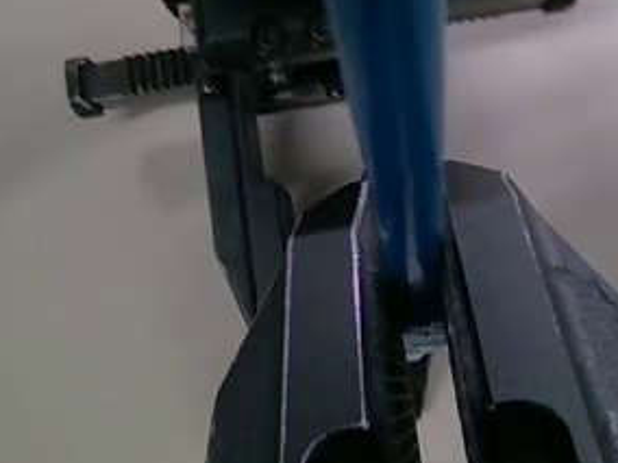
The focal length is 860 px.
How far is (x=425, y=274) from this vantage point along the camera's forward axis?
7.8 centimetres

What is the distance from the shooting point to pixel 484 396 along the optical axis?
0.213ft

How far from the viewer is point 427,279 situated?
78mm

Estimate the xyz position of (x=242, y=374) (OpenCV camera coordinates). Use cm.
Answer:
(-0.5, 1.2, 7.2)

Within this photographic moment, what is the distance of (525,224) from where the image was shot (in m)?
0.077

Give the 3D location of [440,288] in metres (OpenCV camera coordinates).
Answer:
(0.012, 0.005, 0.079)

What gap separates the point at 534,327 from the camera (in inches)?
2.68

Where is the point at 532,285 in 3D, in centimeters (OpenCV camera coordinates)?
(1.8, 0.4, 7.1)

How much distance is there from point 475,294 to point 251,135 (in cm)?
11.7

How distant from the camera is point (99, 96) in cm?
18.8

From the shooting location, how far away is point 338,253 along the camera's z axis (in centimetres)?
8.0

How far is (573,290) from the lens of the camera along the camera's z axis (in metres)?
0.071

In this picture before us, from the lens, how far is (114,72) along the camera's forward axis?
18.9 cm

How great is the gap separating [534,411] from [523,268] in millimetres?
14

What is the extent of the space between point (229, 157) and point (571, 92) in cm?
8.1
